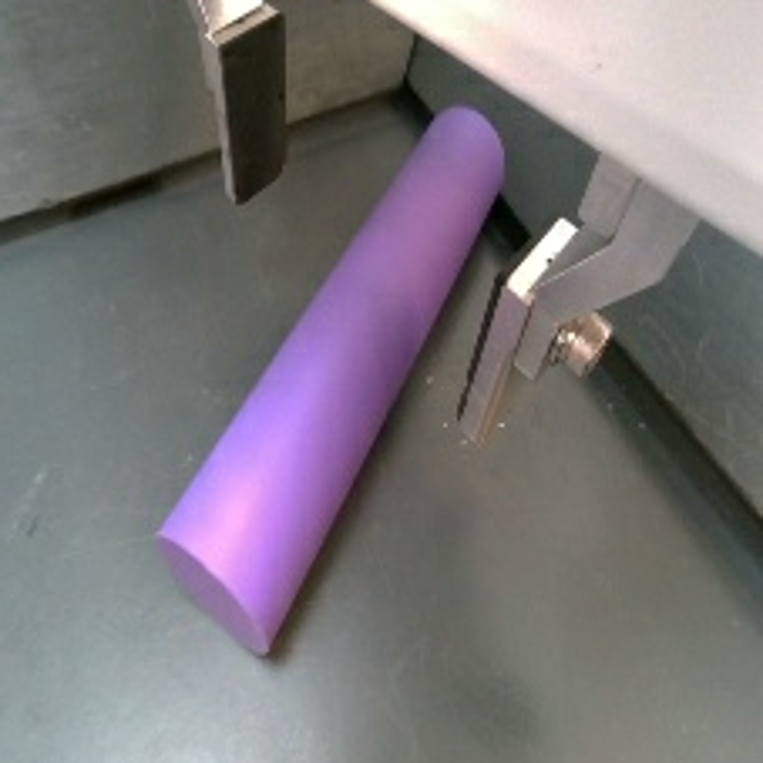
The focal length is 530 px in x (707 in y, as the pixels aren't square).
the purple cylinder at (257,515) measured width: 0.032 m
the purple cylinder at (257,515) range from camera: 0.114 m
